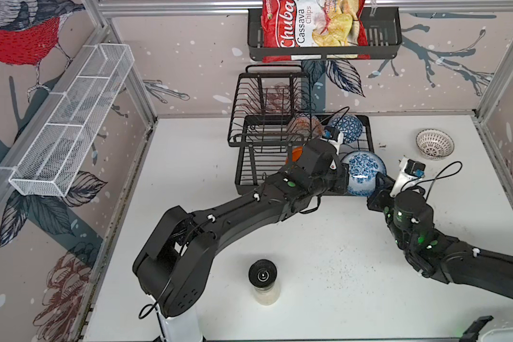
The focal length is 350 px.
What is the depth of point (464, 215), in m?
0.988
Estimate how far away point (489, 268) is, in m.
0.540
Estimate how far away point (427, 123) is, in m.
1.235
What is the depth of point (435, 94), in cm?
124.1
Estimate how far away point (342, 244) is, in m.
0.928
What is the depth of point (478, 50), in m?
1.102
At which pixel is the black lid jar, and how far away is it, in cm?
(262, 273), 76.1 cm
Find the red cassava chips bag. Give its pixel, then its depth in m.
(333, 34), 0.906 m
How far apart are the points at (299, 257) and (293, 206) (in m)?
0.315
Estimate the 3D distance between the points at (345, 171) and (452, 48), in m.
0.630
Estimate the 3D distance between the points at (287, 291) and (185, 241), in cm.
41.4
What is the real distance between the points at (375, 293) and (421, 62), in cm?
73.6
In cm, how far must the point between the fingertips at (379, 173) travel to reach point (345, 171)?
13.4
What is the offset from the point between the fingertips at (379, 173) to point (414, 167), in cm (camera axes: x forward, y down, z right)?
-13.4, -2.5, 4.1
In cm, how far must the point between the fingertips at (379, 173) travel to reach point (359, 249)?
21.7
